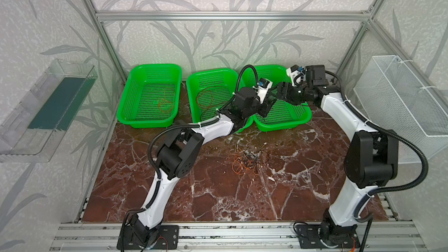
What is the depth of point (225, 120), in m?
0.72
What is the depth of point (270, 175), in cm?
89.8
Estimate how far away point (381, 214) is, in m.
0.81
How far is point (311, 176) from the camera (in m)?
0.89
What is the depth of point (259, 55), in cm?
116.5
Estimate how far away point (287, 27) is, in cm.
104.4
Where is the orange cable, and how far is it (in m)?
(164, 103), 1.128 m
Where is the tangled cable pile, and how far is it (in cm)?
(245, 158), 93.0 cm
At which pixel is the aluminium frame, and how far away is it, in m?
(370, 15), 0.955 m
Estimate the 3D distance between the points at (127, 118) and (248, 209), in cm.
66.4
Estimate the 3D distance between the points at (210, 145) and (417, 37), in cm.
87.1
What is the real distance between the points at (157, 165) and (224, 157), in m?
0.40
